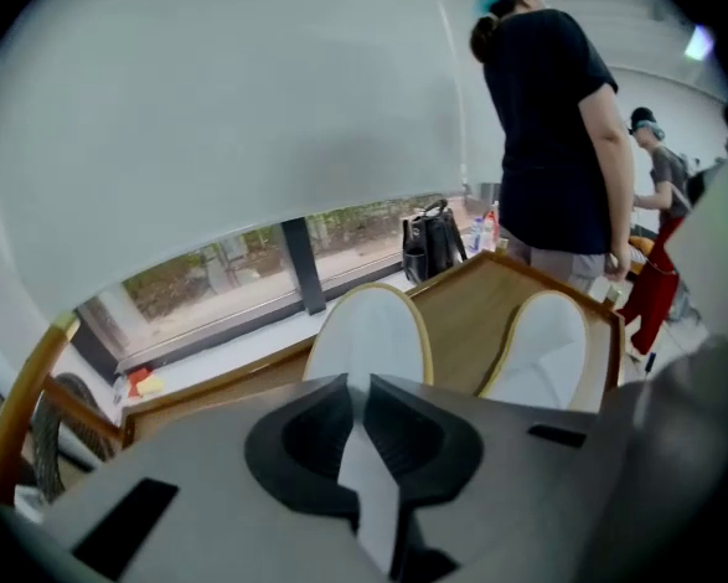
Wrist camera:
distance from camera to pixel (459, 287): 28.8 cm
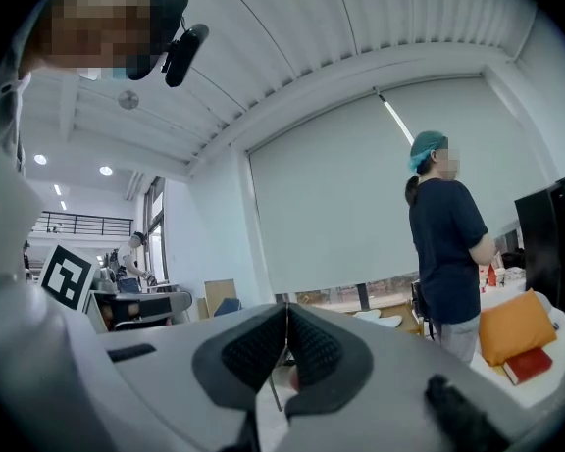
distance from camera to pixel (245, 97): 143.7 cm
